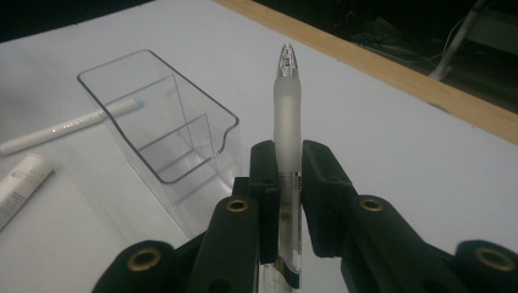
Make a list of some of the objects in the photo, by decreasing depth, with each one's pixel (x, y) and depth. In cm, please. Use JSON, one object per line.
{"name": "clear plastic container", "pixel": [178, 139], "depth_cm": 29.7}
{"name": "white tube", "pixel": [23, 180], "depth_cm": 23.6}

